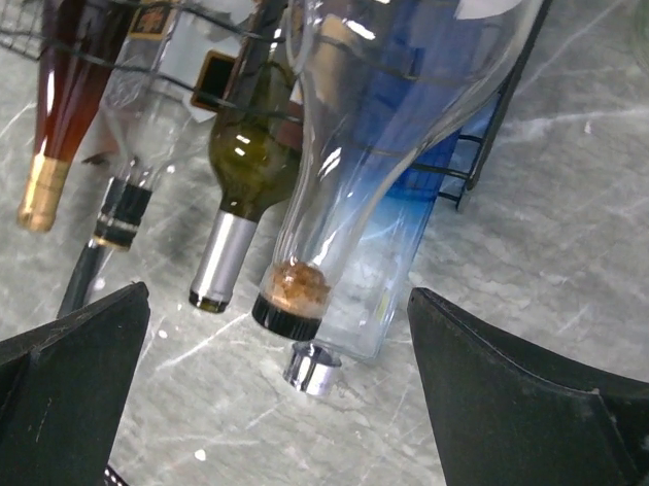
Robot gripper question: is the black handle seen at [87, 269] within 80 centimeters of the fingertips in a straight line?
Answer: yes
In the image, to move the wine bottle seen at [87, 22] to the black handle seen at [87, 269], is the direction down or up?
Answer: down
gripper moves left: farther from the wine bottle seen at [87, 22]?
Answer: no
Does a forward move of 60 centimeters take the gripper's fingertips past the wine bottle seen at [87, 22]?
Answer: yes
